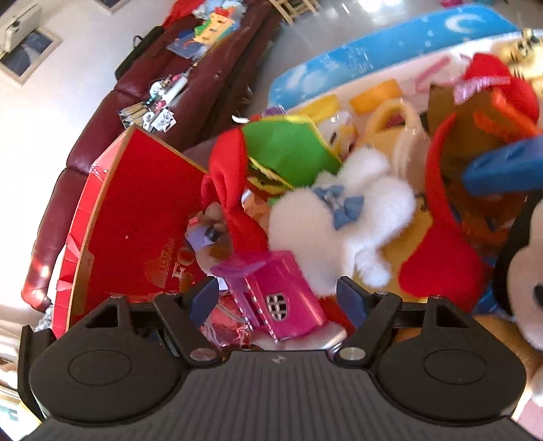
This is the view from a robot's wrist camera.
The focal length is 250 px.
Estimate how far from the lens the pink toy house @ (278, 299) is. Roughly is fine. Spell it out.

fifteen centimetres

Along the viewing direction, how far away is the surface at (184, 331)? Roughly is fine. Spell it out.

seven centimetres

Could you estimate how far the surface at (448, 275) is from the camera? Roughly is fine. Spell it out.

thirteen centimetres

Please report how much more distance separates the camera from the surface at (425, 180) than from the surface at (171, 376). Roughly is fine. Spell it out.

twelve centimetres

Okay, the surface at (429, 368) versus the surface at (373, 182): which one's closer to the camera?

the surface at (429, 368)

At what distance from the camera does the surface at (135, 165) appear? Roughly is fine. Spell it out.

thirty-three centimetres

